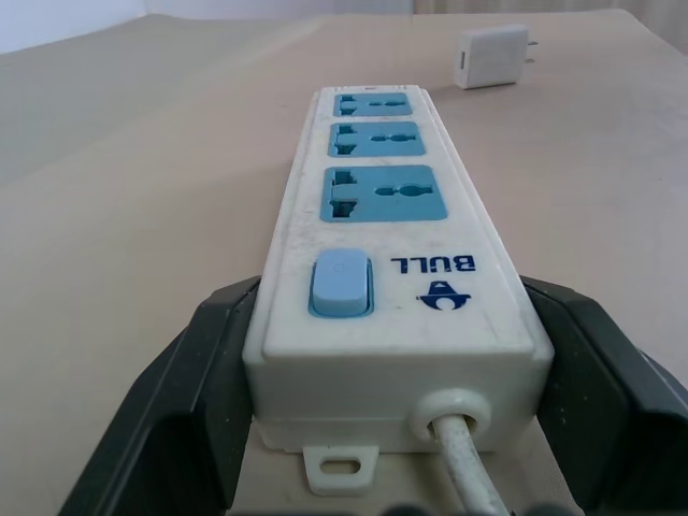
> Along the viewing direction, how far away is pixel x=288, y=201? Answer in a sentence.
I'd estimate 12.0 centimetres.
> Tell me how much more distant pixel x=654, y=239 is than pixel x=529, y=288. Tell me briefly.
Roughly 7.0 centimetres farther from the camera.
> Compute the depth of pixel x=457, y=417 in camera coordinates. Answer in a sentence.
The camera is 8.0 centimetres from pixel x=457, y=417.
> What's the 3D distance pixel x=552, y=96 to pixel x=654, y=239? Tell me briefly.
Roughly 17.5 centimetres.
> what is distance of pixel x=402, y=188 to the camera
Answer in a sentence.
It's roughly 12.3 centimetres from the lens.
